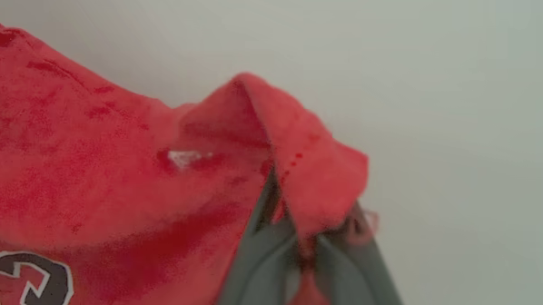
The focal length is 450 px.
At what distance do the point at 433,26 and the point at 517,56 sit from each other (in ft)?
0.15

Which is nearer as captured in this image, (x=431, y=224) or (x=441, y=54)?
(x=441, y=54)

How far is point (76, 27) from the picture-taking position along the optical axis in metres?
0.31

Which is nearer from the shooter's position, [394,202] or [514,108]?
[514,108]

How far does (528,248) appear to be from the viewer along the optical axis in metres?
0.26

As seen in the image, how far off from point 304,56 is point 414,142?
81 millimetres

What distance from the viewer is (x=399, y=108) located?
0.817ft

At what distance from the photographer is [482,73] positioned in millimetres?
225

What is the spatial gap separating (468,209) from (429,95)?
75mm

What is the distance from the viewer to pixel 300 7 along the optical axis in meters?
0.25

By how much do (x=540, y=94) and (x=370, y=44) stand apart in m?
0.09

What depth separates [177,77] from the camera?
29.5 centimetres

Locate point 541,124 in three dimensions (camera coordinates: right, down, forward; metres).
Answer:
(0.142, -0.015, 0.225)

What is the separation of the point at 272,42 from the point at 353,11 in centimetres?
5.1

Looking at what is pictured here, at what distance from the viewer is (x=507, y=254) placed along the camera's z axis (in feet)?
0.86

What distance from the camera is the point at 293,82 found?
26.6 centimetres

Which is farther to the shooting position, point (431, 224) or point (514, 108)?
point (431, 224)

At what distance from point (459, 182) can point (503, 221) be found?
0.117 feet

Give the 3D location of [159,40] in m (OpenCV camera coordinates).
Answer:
(-0.072, -0.072, 0.289)

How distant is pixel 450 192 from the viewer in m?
0.26

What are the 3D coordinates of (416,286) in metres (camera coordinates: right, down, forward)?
(0.097, 0.090, 0.296)
